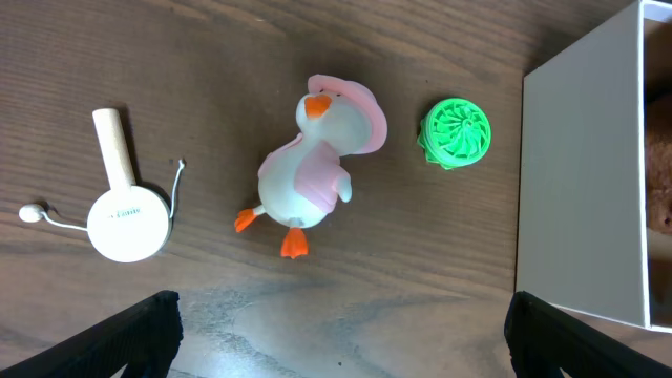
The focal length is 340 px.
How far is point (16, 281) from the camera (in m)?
0.217
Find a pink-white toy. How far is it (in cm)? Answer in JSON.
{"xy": [305, 180], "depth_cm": 20.5}
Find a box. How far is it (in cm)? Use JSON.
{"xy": [593, 258], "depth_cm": 19.9}
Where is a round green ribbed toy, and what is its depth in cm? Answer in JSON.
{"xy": [454, 140], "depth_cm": 25.1}
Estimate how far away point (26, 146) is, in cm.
22.9
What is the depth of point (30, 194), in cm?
22.5
